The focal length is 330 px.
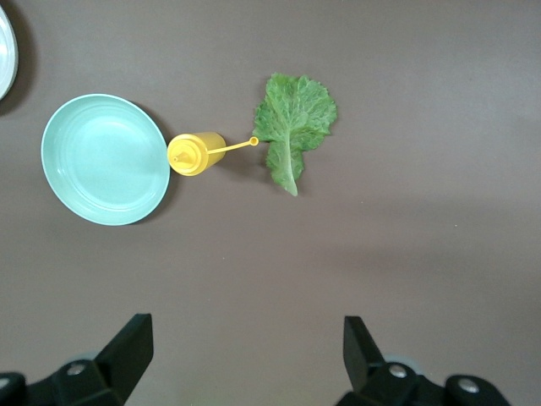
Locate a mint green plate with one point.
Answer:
(104,159)

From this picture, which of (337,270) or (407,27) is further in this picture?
(337,270)

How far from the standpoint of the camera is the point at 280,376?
60.2 centimetres

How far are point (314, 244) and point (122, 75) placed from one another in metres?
0.393

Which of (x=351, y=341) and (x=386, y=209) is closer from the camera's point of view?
(x=351, y=341)

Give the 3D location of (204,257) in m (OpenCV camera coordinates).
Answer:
(-0.114, 0.089, 0.550)

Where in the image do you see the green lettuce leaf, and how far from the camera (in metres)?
(292, 123), 0.472 metres

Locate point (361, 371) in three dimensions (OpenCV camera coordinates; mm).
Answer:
(32, 61, 118)

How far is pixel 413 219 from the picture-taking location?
52.0 cm

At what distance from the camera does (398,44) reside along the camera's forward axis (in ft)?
1.510

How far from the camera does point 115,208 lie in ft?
1.713

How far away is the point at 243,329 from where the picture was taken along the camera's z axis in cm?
58.0

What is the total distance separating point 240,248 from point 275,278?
0.259 ft

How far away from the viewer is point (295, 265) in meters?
0.546

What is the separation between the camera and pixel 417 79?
1.542 ft

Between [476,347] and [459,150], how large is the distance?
0.350 meters

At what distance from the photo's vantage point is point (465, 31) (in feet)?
1.486

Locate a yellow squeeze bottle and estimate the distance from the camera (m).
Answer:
[194,154], 0.358 m

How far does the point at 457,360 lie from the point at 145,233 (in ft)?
1.936

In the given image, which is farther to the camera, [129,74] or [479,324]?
[479,324]
